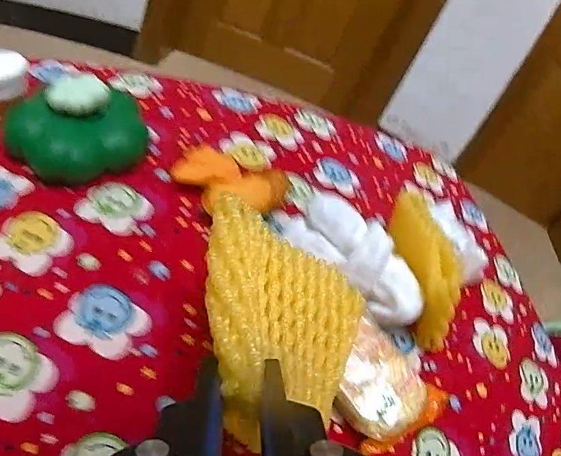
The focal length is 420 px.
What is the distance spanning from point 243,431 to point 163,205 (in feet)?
0.505

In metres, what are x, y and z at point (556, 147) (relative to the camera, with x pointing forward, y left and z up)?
(1.705, -1.345, 0.413)

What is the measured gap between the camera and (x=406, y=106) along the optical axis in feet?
4.944

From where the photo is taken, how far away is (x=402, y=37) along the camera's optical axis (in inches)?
52.99

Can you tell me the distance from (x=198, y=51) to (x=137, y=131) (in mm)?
1612

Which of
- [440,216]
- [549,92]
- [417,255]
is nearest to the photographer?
[417,255]

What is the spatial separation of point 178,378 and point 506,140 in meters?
1.974

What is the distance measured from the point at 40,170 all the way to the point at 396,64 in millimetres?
1433

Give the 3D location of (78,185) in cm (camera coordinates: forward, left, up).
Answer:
(22.2, 11.5, 2.6)

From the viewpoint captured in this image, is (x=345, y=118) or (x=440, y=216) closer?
(x=440, y=216)

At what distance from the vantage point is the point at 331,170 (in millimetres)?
333

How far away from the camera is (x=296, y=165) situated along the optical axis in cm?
31.7

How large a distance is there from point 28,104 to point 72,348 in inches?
6.23

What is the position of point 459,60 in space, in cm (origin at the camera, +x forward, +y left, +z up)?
(134.4, -65.2, 61.0)

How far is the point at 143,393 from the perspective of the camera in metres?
0.156

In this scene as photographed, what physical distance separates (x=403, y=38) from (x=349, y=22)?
27.6 cm

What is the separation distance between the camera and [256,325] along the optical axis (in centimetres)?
11.5

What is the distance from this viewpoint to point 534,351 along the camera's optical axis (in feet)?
0.905

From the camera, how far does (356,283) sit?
0.697 ft

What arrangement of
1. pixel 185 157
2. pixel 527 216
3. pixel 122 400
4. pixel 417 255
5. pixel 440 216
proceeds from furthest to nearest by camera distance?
pixel 527 216, pixel 440 216, pixel 185 157, pixel 417 255, pixel 122 400

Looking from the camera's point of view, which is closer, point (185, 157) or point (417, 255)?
point (417, 255)

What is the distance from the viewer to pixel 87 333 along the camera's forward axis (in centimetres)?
16.4

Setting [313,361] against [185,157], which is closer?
[313,361]
